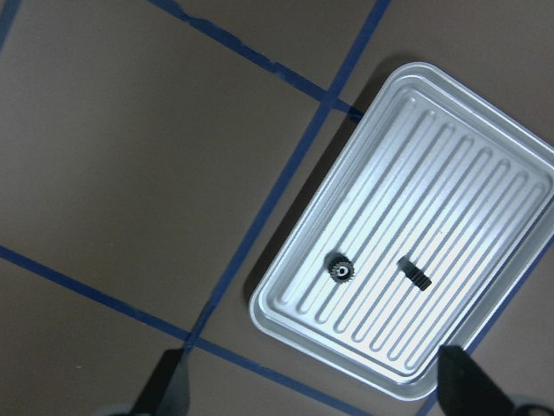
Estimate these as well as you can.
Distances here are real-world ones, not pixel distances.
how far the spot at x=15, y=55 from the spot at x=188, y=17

about 13.3 cm

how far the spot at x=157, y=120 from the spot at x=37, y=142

about 9.6 cm

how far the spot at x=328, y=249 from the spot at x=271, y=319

about 8.2 cm

